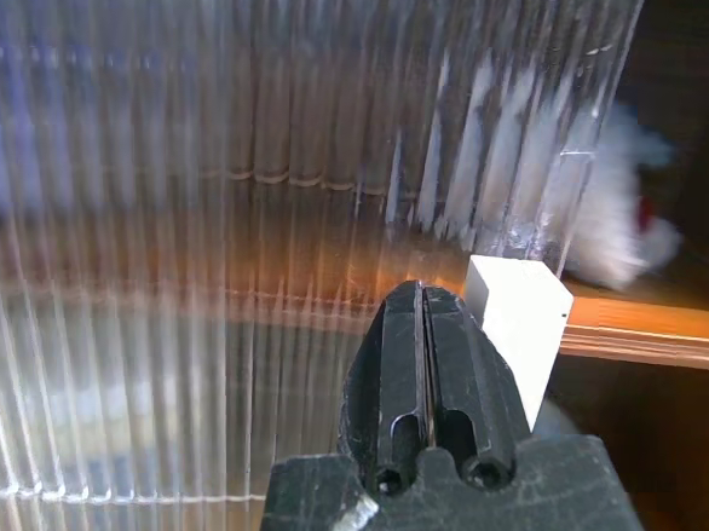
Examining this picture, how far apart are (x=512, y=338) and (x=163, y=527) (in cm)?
15.9

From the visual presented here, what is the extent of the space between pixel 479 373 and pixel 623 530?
0.092ft

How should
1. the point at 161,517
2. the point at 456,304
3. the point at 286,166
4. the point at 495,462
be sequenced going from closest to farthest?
the point at 495,462, the point at 456,304, the point at 286,166, the point at 161,517

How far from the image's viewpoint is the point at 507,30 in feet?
0.391

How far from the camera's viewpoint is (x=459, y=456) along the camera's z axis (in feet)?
0.232

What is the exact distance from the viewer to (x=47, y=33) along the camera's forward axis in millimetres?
116

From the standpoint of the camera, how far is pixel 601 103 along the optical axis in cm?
12.3

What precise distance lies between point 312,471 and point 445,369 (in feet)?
0.088

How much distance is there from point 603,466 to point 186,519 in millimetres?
172

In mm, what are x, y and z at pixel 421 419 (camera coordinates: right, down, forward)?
(10, 23, 73)

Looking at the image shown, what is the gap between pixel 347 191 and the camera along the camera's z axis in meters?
0.138

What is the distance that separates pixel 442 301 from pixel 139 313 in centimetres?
10.2

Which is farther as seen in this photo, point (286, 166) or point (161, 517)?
point (161, 517)

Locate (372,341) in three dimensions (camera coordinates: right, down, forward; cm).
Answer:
(0.3, 1.4, 8.9)

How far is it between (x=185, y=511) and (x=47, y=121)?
0.145 metres

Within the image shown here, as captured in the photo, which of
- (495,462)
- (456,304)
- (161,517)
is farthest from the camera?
(161,517)

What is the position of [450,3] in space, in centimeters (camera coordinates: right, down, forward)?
(2.4, -6.5, 11.7)

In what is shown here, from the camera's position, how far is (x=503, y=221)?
134 millimetres

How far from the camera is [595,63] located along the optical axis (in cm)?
12.0

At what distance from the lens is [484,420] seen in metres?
0.070

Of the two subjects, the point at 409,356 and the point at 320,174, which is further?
the point at 320,174

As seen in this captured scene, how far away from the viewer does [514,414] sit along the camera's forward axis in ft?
0.239

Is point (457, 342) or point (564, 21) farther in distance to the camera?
point (564, 21)
